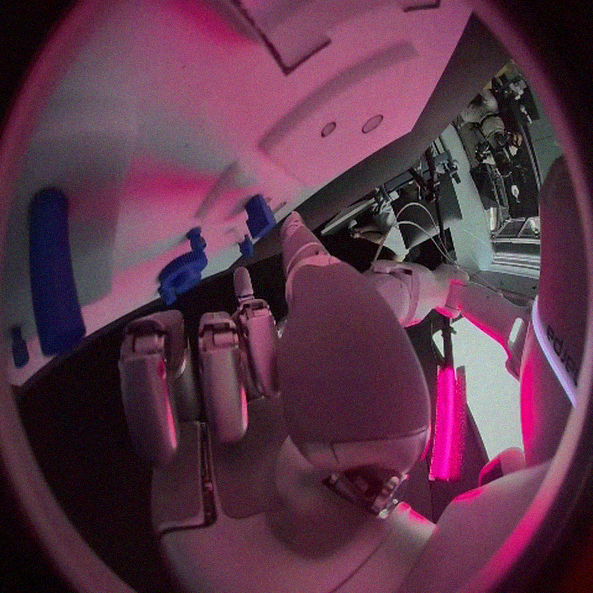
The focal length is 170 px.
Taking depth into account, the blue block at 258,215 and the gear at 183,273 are 107 millimetres apart.
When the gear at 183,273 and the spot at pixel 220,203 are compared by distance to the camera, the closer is the spot at pixel 220,203.
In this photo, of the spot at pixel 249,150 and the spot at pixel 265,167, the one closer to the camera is the spot at pixel 249,150.
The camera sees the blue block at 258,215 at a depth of 130 millimetres.
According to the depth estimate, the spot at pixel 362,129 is 109 millimetres from the camera.
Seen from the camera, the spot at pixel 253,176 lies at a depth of 108 millimetres.
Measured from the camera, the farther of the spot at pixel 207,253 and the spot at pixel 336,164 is the spot at pixel 207,253.
